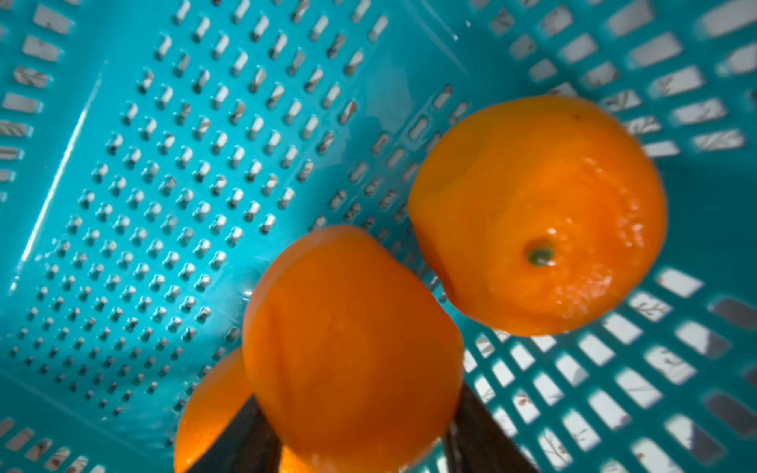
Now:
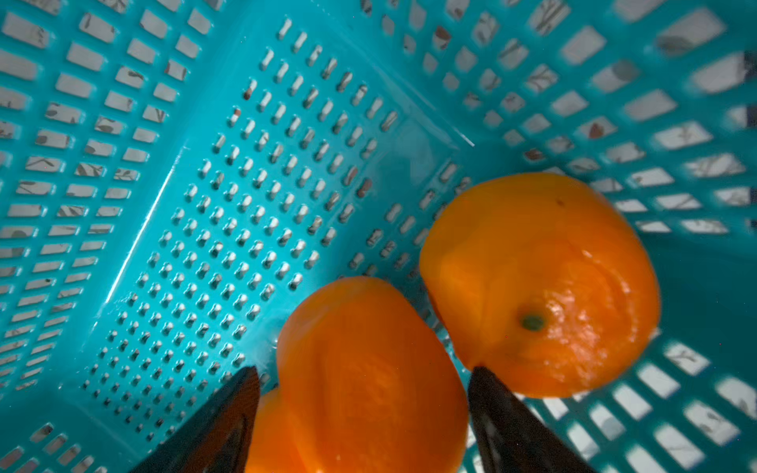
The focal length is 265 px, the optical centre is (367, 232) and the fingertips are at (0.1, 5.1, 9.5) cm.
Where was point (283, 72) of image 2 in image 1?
out of view
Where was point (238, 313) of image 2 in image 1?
[200, 263]
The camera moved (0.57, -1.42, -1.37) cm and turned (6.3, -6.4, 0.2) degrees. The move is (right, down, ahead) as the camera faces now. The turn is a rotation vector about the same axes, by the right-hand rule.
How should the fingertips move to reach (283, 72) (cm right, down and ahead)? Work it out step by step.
Match in image 1: out of view, so can't triangulate
Depth ≈ 12.5 cm
Right of the camera ≈ -3.9 cm
Down from the camera ≈ -7.0 cm
Offset = (right, down, depth) - fingertips = (-3.9, -7.0, 12.5) - (0.1, 5.1, 9.5) = (-4.0, -12.1, 3.0) cm
Between the fingers? no
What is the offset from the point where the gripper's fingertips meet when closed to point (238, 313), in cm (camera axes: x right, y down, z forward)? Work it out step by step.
Match in image 1: (200, 263)
Lens distortion: small, but non-square pixels can throw off triangulation
Depth ≈ 15.1 cm
Right of the camera ≈ -7.3 cm
Down from the camera ≈ 4.3 cm
Offset = (right, down, depth) - fingertips = (-7.3, 4.3, 15.1) - (0.1, 5.1, 9.5) = (-7.4, -0.8, 5.6) cm
Between the fingers? no
